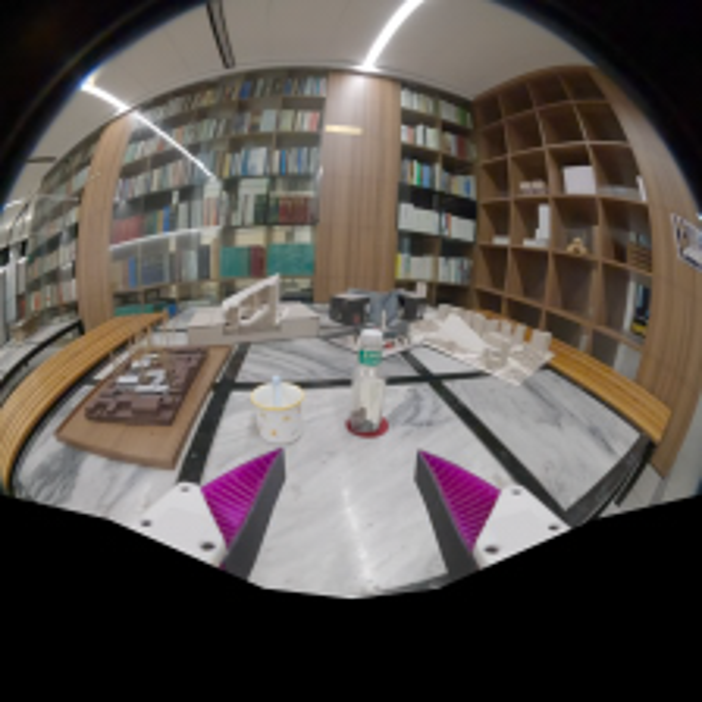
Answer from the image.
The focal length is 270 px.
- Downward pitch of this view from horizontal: 21 degrees
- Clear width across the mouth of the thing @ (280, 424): 87 millimetres
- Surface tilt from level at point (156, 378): 3 degrees
